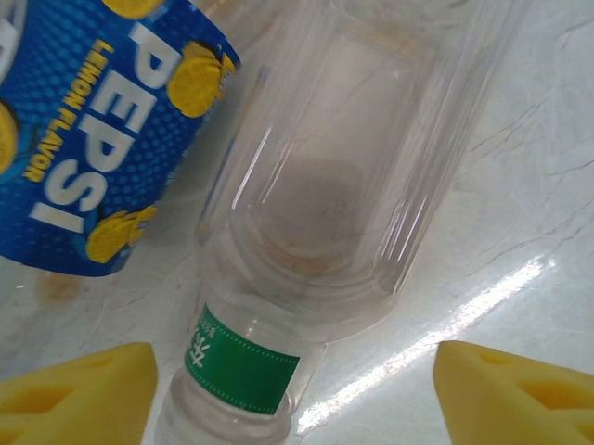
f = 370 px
How far is the blue Pepsi bottle at (x=94, y=139) from the fingertips, broken down into sideways, up-down and forward-back? Use a full sentence. Answer: The hand-frame displacement from the fingertips to the blue Pepsi bottle at (x=94, y=139) is 4.8 centimetres left, 5.2 centimetres up and 1.9 centimetres forward.
